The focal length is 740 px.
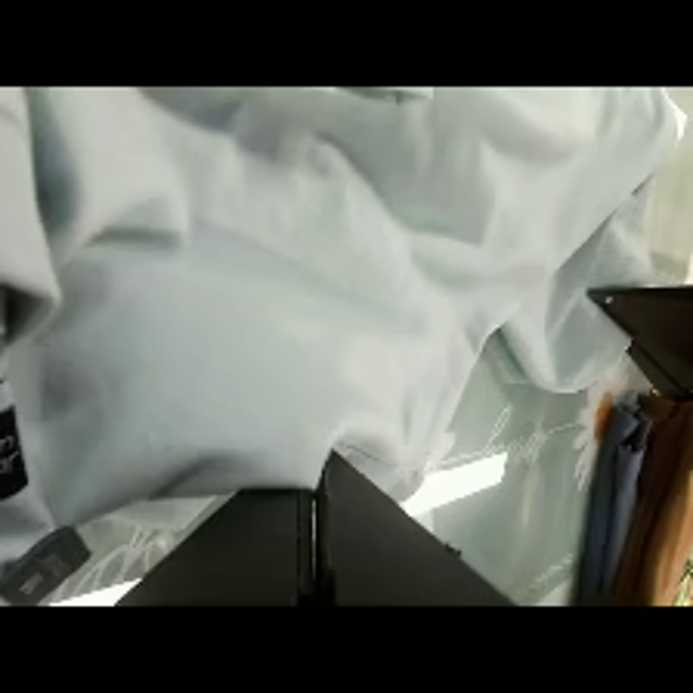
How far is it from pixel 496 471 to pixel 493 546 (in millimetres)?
52

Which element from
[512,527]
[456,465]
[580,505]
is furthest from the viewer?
[580,505]

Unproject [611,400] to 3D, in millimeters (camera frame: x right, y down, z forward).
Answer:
(230, 34, 594)

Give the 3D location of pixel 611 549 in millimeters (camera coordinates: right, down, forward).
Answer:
(240, 159, 619)

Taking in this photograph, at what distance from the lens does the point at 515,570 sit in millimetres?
496

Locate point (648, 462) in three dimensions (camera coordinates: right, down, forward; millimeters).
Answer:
(264, 84, 603)

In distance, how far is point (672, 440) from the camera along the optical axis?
59.1 centimetres

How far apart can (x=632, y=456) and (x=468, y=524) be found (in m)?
0.236

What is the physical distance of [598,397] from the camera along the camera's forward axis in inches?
22.32

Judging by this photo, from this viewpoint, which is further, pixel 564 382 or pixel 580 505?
pixel 580 505

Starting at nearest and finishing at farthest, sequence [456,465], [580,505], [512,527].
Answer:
[456,465] → [512,527] → [580,505]

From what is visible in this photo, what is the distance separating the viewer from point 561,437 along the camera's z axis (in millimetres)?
518

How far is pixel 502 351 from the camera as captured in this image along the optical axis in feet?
1.348

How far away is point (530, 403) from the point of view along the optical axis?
45.7cm

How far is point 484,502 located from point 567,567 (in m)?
0.210

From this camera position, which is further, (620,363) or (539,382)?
(620,363)

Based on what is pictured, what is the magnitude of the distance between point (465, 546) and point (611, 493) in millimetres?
238

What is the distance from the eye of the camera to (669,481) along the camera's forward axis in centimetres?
59.5

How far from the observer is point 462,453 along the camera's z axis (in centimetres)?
39.4

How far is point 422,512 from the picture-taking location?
0.370 m

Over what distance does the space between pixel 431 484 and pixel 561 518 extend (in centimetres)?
22.7

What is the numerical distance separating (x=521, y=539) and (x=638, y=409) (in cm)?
18.9
